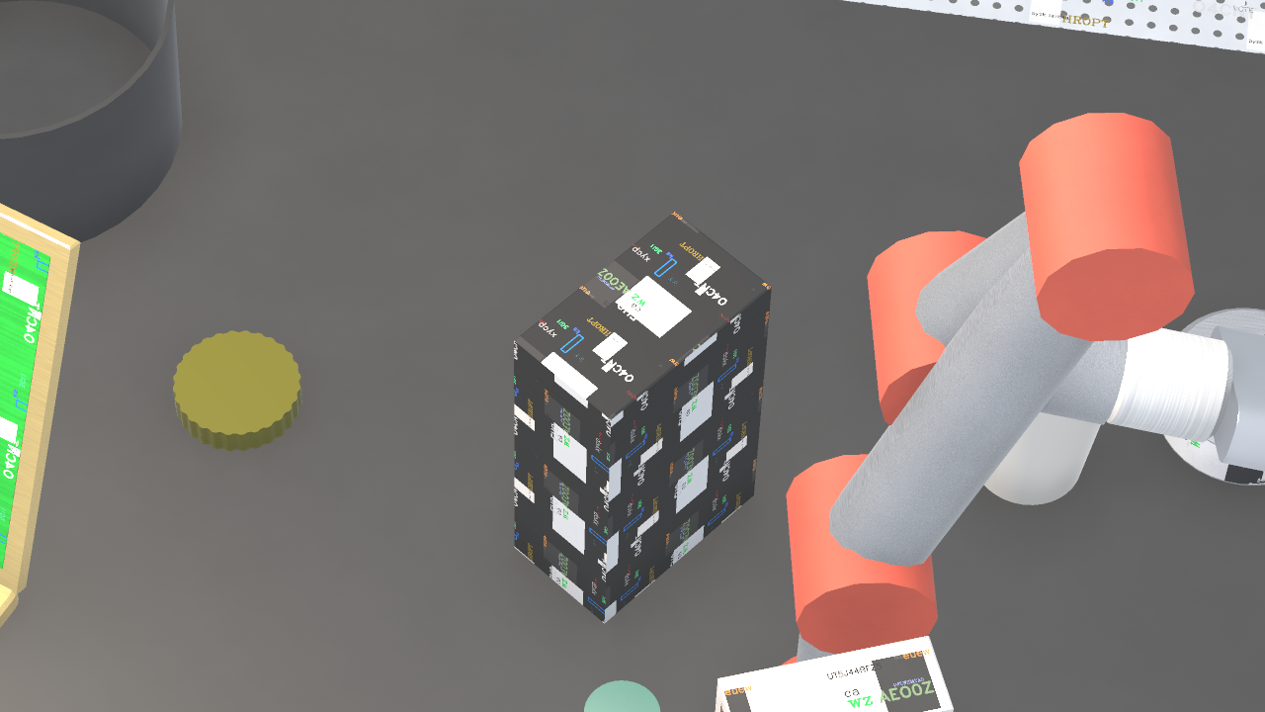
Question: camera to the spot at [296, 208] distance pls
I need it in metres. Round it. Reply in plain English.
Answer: The estimated depth of the spot at [296, 208] from the camera is 2.0 m.

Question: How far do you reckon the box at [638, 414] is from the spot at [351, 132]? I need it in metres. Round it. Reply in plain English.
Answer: distance from the box at [638, 414] to the spot at [351, 132] is roughly 0.3 m

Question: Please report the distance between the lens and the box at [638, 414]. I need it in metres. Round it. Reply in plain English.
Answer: From the lens, the box at [638, 414] is about 1.7 m away.

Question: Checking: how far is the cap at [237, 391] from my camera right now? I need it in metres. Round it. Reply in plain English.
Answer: In this image, the depth of the cap at [237, 391] is roughly 1.9 m.

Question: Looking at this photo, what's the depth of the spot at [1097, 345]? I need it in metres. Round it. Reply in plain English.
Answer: Measured from the camera, the spot at [1097, 345] is 1.6 m away.

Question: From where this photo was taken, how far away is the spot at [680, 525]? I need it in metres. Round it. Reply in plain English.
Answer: Seen from the camera, the spot at [680, 525] lies at a depth of 1.9 m.

